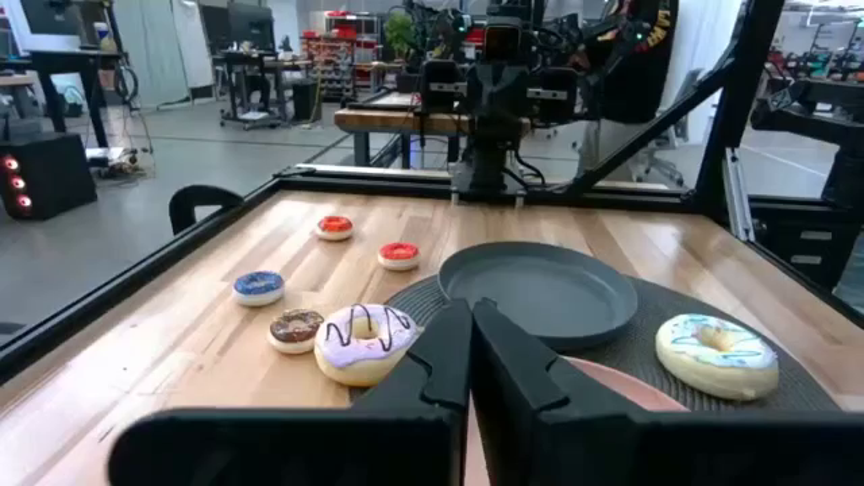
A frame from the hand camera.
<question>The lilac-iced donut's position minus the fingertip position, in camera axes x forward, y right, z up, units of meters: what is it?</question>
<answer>[0.235, -0.065, -0.052]</answer>
